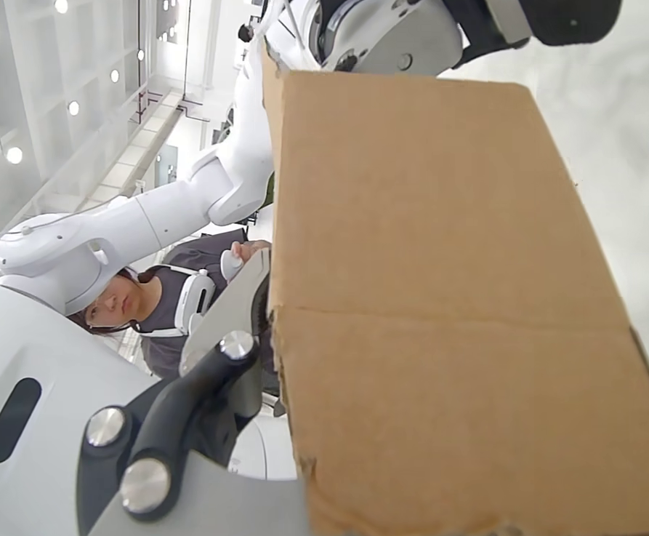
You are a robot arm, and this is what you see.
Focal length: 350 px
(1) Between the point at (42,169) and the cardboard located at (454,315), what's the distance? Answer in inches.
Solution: 249.8 inches
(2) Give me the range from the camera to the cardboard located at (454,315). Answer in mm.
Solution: 72 millimetres
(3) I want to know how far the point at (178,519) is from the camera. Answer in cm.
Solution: 5.5 centimetres
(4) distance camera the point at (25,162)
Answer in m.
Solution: 4.262 metres
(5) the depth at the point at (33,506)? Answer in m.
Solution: 0.249 metres
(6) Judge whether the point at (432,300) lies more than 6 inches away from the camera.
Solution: no
